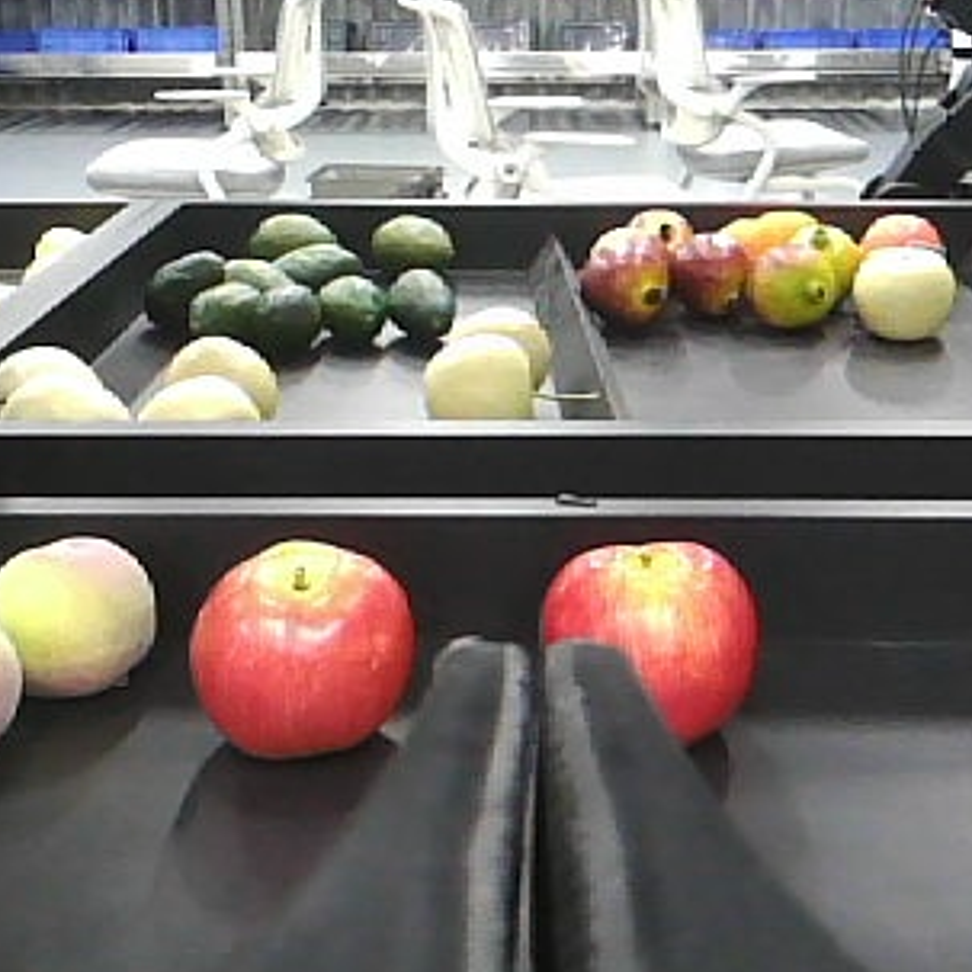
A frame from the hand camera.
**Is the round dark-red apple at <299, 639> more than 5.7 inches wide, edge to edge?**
No

